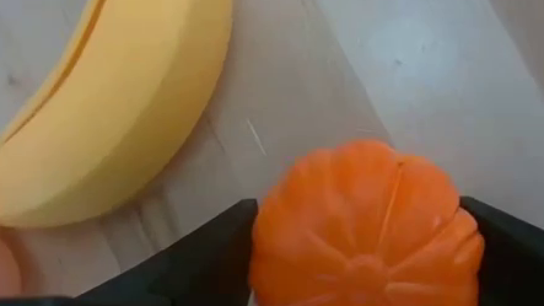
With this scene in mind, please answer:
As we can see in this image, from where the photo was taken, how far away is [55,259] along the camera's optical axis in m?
0.13

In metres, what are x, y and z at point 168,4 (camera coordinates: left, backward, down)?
(0.023, -0.091, -0.033)

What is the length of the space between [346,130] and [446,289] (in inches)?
1.96

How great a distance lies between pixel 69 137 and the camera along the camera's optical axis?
9.3 cm

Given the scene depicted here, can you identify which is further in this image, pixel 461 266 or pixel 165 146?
pixel 165 146

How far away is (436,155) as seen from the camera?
4.24 inches

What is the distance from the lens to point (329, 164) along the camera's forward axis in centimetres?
9.3

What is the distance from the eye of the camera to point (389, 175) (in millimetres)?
87

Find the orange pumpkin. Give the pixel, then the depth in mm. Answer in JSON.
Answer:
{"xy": [364, 246], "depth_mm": 83}

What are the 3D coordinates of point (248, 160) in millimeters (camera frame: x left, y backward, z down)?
(6, -118, 2)

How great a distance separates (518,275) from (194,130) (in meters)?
0.09

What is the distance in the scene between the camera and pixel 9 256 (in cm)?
11.7

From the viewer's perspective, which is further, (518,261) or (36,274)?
(36,274)

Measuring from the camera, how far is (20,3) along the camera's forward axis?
0.435 feet

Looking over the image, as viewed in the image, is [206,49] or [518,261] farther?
[206,49]

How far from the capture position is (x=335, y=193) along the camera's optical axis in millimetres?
87

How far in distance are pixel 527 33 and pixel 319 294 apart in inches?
3.56

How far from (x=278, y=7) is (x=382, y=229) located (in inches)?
2.81
